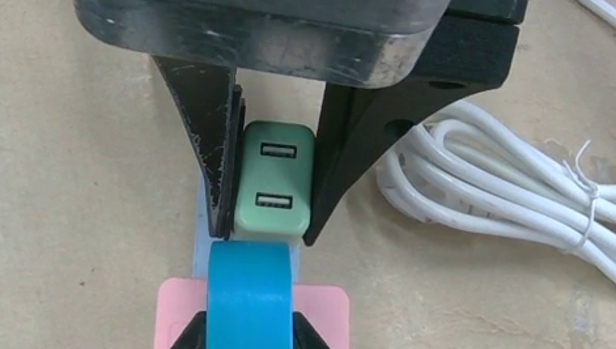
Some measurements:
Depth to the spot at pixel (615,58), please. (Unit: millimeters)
I'd estimate 324 mm.
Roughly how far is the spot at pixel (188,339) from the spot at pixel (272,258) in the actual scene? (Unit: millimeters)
23 mm or so.
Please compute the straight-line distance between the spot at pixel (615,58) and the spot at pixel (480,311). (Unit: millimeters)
I get 161 mm.
